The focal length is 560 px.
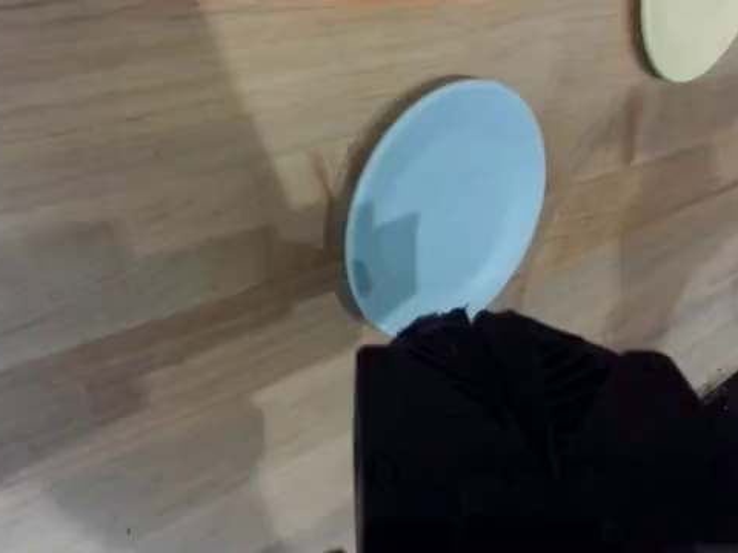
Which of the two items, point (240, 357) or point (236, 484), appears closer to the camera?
point (240, 357)

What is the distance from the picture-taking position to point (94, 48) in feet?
0.48

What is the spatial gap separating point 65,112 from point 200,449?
0.430ft

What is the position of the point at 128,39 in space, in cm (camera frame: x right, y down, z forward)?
(-6.5, -6.4, 14.9)

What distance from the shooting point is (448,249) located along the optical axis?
254 millimetres

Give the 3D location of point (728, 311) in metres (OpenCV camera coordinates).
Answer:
(0.330, 0.032, 0.531)

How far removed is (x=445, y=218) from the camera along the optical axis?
245 mm

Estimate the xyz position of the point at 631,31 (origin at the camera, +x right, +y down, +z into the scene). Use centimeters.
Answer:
(12.8, -12.0, 28.3)

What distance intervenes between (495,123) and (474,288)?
0.255ft

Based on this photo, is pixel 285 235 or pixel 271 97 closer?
pixel 271 97

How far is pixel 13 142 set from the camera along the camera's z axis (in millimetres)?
141

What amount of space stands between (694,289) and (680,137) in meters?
0.16

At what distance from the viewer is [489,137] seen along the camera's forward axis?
0.791ft

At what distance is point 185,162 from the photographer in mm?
170

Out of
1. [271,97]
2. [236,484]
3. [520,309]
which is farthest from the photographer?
[520,309]

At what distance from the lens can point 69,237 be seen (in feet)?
0.52

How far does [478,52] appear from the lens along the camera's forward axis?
0.23m

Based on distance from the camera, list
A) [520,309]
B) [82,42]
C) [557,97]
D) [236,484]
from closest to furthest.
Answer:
1. [82,42]
2. [236,484]
3. [557,97]
4. [520,309]

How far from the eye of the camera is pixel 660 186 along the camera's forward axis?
0.36 metres

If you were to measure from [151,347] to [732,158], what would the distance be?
16.30 inches

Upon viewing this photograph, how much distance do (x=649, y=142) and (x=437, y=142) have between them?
0.17 m

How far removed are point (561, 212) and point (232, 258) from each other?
19.0 centimetres

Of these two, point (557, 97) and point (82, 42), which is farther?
point (557, 97)
